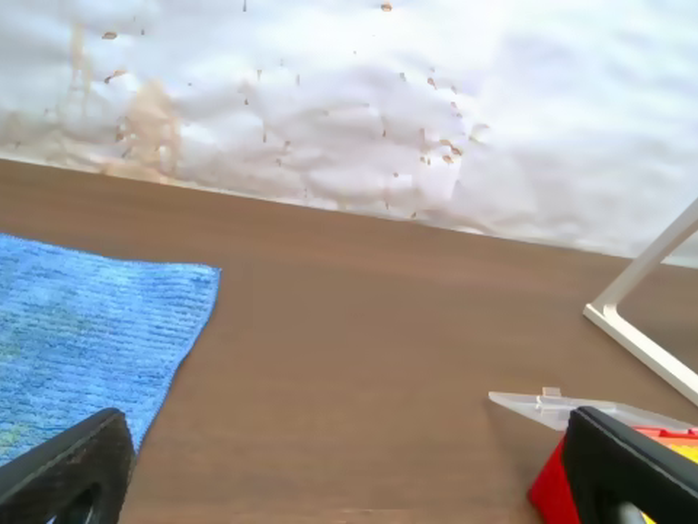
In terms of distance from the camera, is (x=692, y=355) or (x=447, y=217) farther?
(x=447, y=217)

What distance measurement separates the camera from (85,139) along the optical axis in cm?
54.2

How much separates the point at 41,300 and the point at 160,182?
10.54 inches

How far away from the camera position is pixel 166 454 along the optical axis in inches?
10.52

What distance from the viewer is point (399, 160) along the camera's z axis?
2.004ft

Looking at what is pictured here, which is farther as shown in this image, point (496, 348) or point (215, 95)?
point (215, 95)

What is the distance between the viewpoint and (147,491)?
0.25m

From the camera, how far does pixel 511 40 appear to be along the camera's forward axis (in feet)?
1.85

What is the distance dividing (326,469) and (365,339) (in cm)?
13.6

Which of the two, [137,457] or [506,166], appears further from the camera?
[506,166]

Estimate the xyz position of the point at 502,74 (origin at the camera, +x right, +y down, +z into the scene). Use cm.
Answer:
(18.8, -22.9, 58.1)

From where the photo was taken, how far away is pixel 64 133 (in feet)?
1.76

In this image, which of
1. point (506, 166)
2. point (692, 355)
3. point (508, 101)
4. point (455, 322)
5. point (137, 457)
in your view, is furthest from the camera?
point (506, 166)

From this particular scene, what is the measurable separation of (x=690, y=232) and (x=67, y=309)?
0.55 m

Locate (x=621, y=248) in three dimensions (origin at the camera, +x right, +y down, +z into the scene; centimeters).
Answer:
(41.6, -2.1, 72.6)

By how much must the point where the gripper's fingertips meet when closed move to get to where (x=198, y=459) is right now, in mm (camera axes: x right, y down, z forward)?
(-85, 79, 174)

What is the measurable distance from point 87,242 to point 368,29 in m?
0.38

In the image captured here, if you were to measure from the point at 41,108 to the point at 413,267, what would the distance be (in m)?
0.46

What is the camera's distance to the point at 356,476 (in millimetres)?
287

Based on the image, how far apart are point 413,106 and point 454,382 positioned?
0.35 meters

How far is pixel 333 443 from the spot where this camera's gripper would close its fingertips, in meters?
0.22

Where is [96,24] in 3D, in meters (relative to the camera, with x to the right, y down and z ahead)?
(-0.270, -0.254, 0.494)

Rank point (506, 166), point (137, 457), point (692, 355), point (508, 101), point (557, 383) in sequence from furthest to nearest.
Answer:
point (506, 166)
point (508, 101)
point (692, 355)
point (557, 383)
point (137, 457)

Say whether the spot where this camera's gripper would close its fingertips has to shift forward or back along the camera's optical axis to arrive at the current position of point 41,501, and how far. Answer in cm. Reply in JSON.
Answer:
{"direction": "back", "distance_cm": 2.5}

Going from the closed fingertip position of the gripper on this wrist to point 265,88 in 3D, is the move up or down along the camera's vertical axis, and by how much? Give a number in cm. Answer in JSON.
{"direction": "up", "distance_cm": 23.9}

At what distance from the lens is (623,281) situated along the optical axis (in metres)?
0.52

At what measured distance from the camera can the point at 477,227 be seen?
67.2cm
